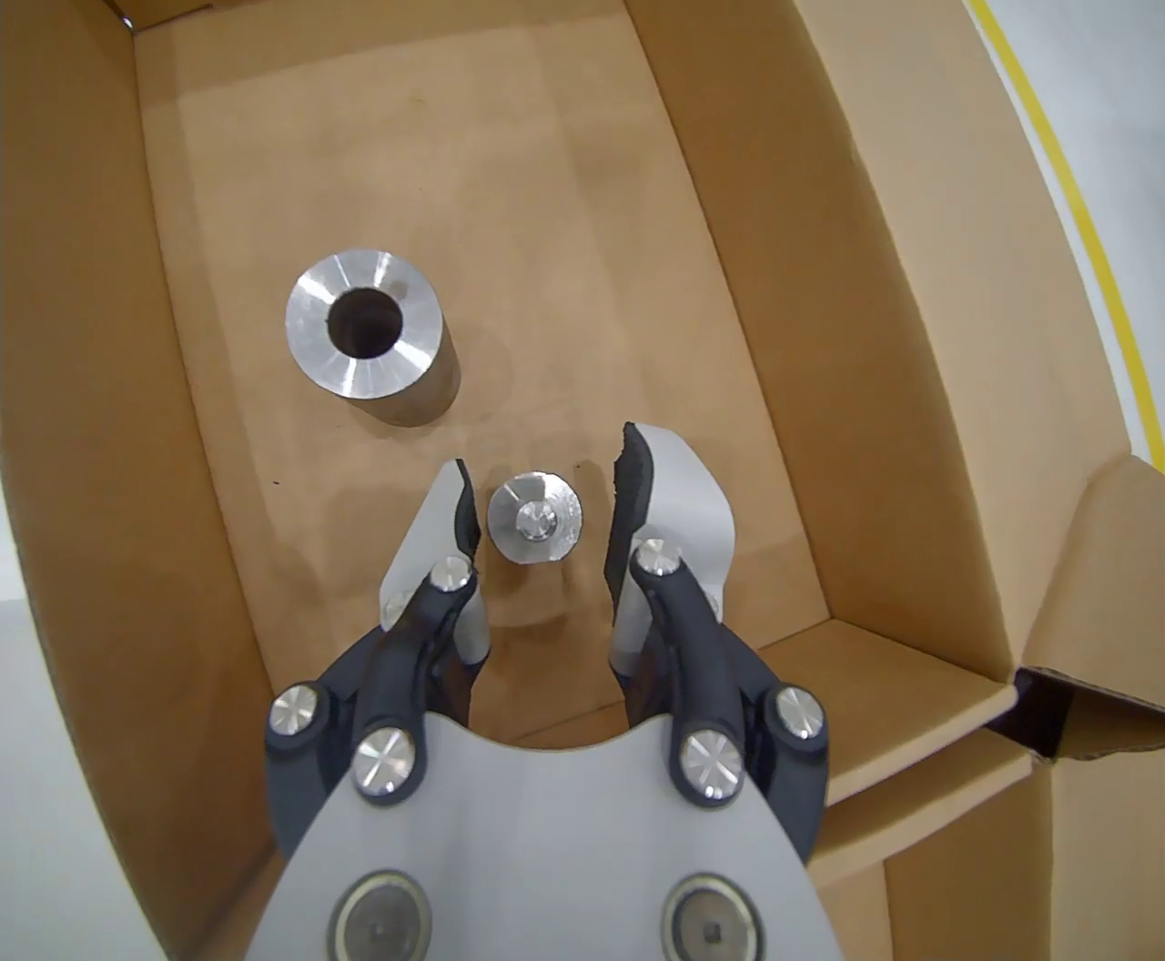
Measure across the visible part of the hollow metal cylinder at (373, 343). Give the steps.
Actual size: about 3.6 cm
Edges: (344, 397), (414, 268)
Size in the image = sqrt((414 - 344)^2 + (397 - 268)^2) = 147 px
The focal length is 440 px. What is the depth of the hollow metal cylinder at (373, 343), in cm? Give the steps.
Depth = focal length * actual size / size in the image = 440 * 3.6 / 147 = 10.8 cm
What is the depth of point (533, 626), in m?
0.15
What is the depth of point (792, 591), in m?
0.16
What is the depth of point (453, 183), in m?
0.16
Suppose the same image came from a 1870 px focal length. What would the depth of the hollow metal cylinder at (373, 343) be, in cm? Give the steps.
Depth = focal length * actual size / size in the image = 1870 * 3.6 / 147 = 45.8 cm
